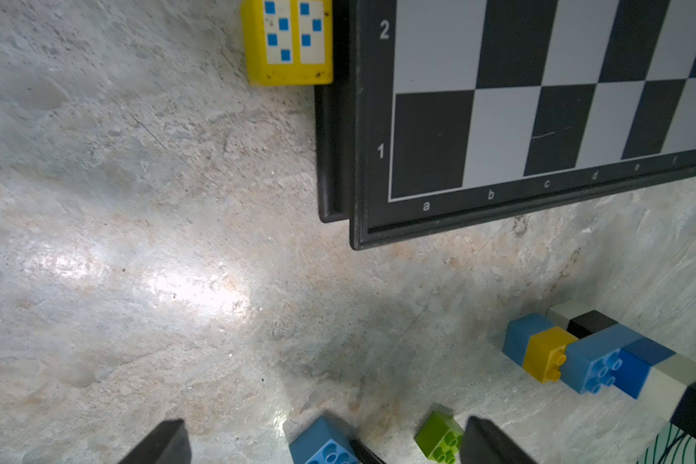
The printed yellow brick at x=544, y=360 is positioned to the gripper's right.
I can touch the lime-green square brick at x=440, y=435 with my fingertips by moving 9.9 centimeters right, 16.5 centimeters down and 11.6 centimeters forward.
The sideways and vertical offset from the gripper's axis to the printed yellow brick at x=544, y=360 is 17.5 centimeters right and 10.1 centimeters down.
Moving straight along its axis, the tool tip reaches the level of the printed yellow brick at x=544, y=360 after 13.1 centimeters.
